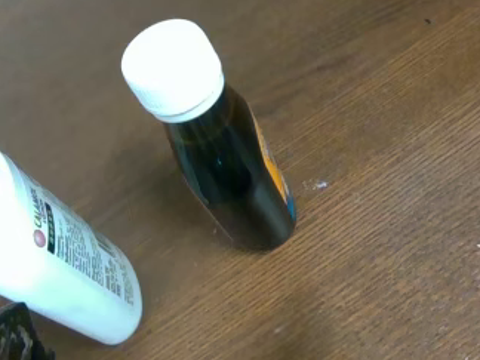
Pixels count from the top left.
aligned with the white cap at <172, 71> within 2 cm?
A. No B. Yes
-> A. No
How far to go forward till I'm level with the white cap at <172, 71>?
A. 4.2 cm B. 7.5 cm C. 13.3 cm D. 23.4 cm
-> B. 7.5 cm
